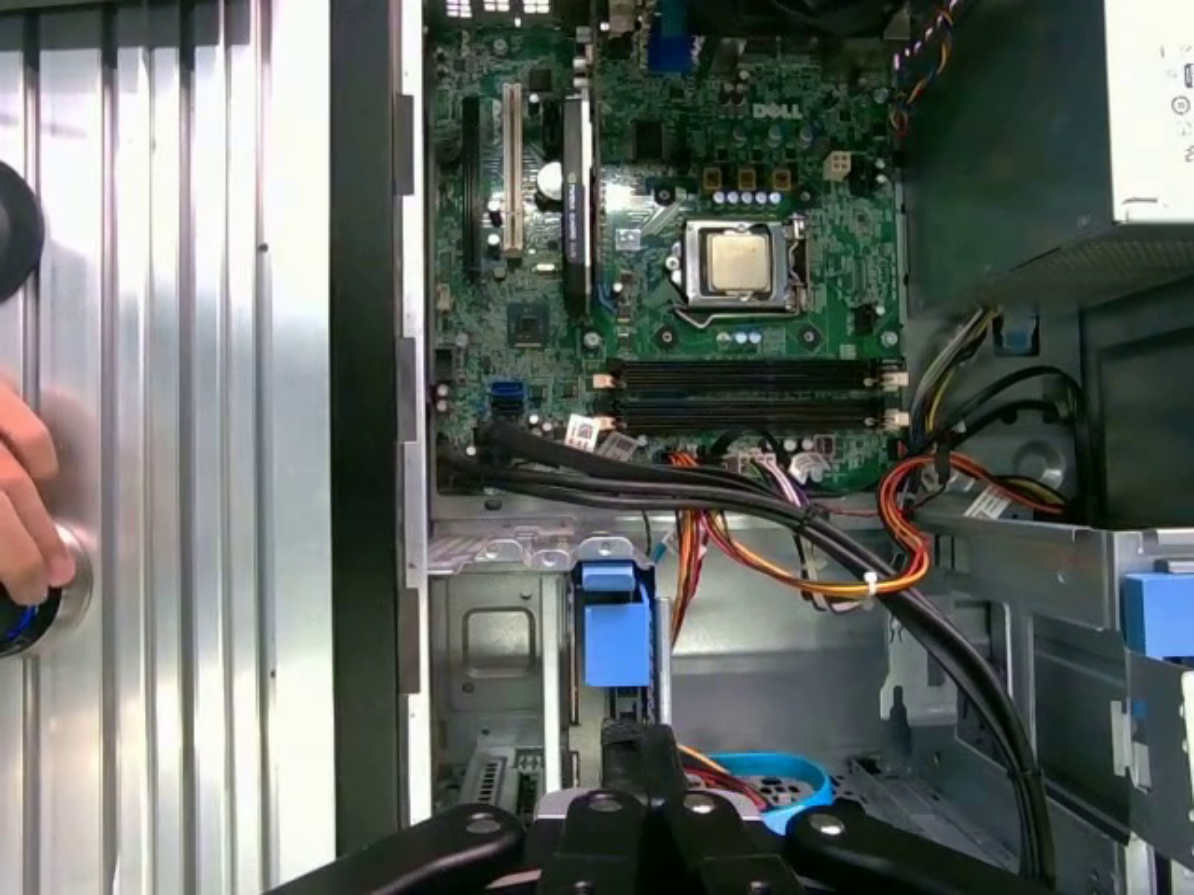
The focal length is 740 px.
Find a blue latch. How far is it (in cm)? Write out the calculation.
Pixel: (1159, 597)
Edge pixels: (1157, 573), (1157, 657)
Span in pixels = 657 - 573 = 84 px
Real span ≈ 2.6 cm
Distance = focal length * real span / span in pixels = 740 * 2.6 / 84 = 22.9 cm
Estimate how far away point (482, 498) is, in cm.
38.0
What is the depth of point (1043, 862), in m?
0.26
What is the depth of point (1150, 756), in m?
0.23
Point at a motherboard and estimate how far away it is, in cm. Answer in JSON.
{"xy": [665, 224], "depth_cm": 38.2}
